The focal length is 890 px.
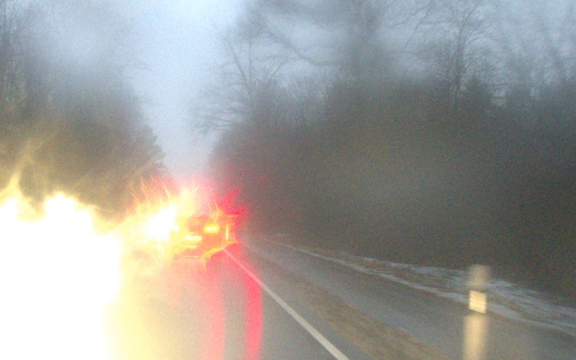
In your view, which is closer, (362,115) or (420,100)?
(362,115)

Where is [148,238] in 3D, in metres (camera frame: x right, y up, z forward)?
(-4.05, -1.63, 25.59)

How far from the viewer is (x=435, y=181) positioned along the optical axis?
1807 inches

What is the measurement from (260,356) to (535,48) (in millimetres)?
18565

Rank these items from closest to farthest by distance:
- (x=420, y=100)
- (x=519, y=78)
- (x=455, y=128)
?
(x=519, y=78)
(x=455, y=128)
(x=420, y=100)

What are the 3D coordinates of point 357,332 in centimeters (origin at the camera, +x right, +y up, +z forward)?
(95, -199, 1220)

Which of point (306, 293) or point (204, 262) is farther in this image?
point (204, 262)

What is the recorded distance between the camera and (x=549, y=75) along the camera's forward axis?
25143mm

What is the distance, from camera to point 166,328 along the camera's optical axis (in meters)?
25.4

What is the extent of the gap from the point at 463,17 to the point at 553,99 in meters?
3.47

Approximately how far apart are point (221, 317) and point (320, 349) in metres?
15.1

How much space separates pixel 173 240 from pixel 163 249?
15.7 inches

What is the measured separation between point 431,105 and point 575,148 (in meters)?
43.5

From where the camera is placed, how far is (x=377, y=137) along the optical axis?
151 ft

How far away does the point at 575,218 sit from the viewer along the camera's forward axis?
20969 mm

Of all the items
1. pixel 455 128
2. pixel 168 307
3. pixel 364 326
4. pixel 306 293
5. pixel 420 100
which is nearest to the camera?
pixel 364 326

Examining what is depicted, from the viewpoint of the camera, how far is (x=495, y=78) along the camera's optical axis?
87.7ft

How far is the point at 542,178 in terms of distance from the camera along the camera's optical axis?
24077mm

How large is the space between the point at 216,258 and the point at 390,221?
1936 centimetres

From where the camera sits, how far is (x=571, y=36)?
80.3 ft

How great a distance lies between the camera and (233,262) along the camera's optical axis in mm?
25725

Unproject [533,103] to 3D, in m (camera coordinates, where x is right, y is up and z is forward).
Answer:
(7.27, 2.15, 27.35)

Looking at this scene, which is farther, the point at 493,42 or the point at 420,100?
the point at 420,100
